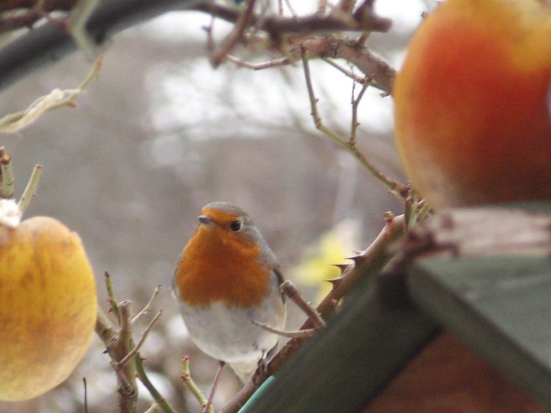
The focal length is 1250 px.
### Is the robin at pixel (230, 289)'s width bigger than 2.3 centimetres? Reply YES or NO.
YES

### distance from camera to the robin at pixel (230, 289)?
63.4 centimetres

